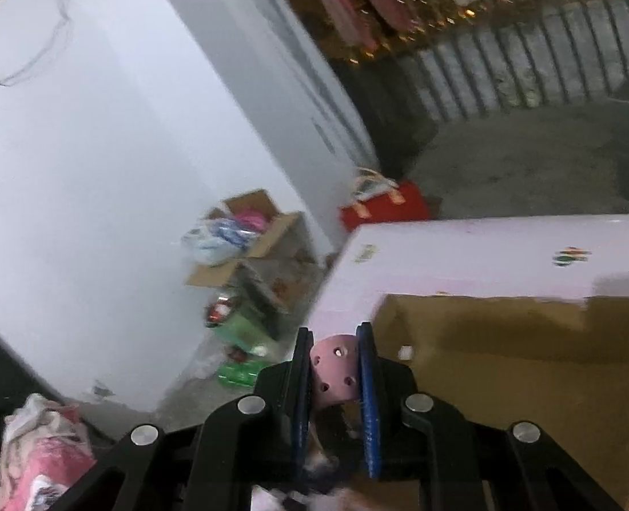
Which one is closer to the lens, the spot at (x=386, y=55) or the spot at (x=564, y=51), in this image? Answer in a sentence.
Pretty sure it's the spot at (x=564, y=51).
distance from the spot at (x=374, y=1) to the spot at (x=188, y=368)? Tell me briefly.
Estimated: 7.3 feet.
Need the closer of the spot at (x=313, y=506) and the spot at (x=306, y=284) to the camera. Answer in a sentence.
The spot at (x=313, y=506) is closer.
Please tell me the depth of the spot at (x=374, y=1) as seen from the camera. Tell me briefly.
Approximately 5.2 feet.
For this image, is the spot at (x=188, y=368) less than 4 feet away from the camera? (yes/no)
no
From the camera, how far is the spot at (x=396, y=192)? Answer in a sentence.
It's 4.4 feet away.
